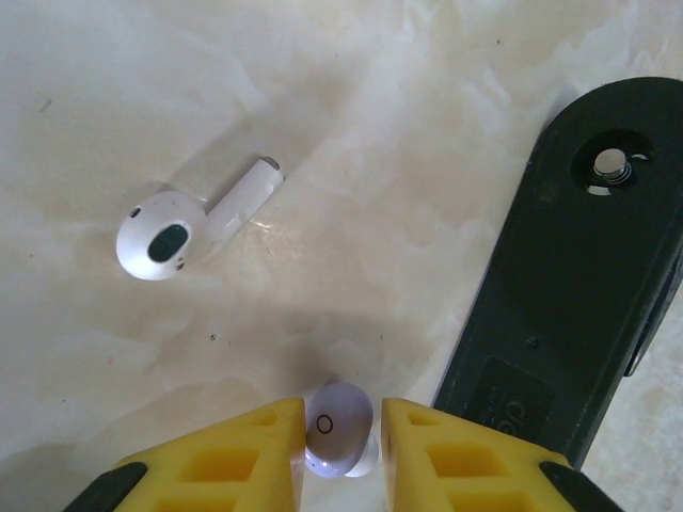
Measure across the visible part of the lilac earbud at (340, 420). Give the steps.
Real size ~ 2.0 cm
Opposite edges: (340, 381), (340, 476)
Size in the image = 476 - 381 = 95 px
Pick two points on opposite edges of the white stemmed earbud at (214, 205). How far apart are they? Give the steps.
Real size ~ 3.3 cm
Opposite edges: (120, 260), (279, 168)
Size in the image = sqrt((279 - 120)**2 + (260 - 168)**2) = 184 px
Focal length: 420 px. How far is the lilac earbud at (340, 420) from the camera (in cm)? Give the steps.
Depth = focal length * real size / size in the image = 420 * 2.0 / 95 = 8.8 cm
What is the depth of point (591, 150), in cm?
11.4
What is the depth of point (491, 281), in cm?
12.3
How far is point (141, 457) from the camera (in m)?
0.066
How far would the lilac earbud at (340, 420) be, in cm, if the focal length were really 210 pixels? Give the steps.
Depth = focal length * real size / size in the image = 210 * 2.0 / 95 = 4.4 cm
